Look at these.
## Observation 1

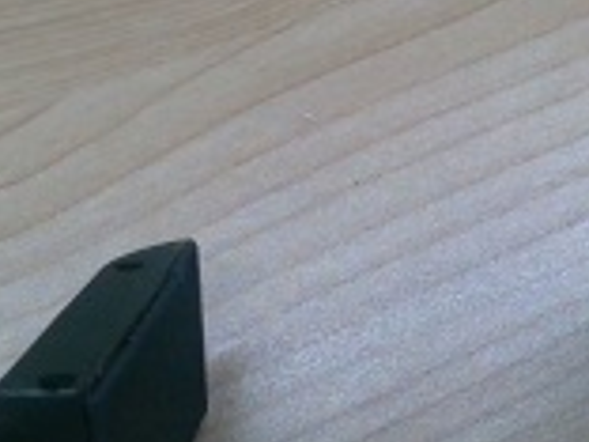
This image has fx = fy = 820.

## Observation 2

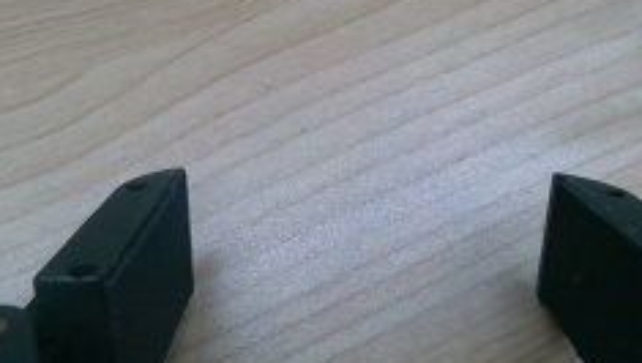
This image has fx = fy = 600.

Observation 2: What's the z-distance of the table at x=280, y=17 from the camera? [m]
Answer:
~0.143 m
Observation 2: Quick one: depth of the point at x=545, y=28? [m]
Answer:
~0.142 m
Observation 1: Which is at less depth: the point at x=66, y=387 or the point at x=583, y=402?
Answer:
the point at x=66, y=387
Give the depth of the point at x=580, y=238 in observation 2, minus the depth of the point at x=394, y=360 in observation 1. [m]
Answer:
-0.029 m
